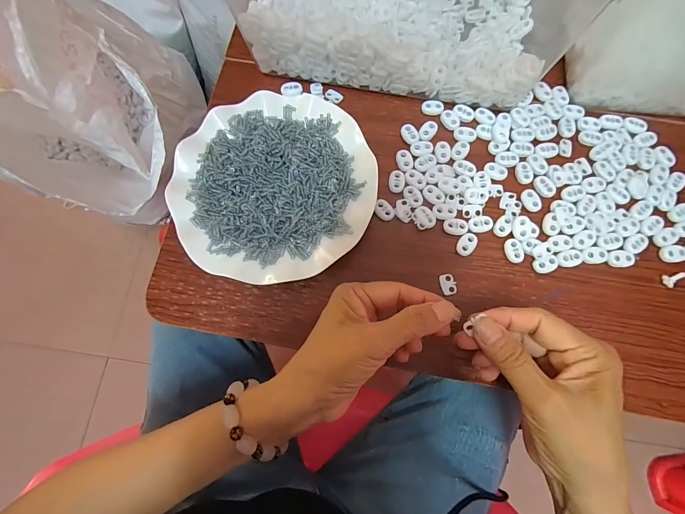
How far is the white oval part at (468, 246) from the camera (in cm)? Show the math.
Opposite edges: (466, 232), (466, 256)
Real span: about 2.2 cm
Span in pixels = 256 - 232 = 24 px
Focal length: about 330 px
Distance = focal length * real span / span in pixels = 330 * 2.2 / 24 = 30.3 cm
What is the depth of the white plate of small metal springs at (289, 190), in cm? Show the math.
Opposite edges: (165, 189), (377, 189)
Real span: about 20.0 cm
Span in pixels = 377 - 165 = 212 px
Distance = focal length * real span / span in pixels = 330 * 20.0 / 212 = 31.1 cm
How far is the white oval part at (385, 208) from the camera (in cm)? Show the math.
Opposite edges: (384, 199), (384, 221)
Real span: about 2.0 cm
Span in pixels = 221 - 199 = 22 px
Distance = focal length * real span / span in pixels = 330 * 2.0 / 22 = 30.0 cm
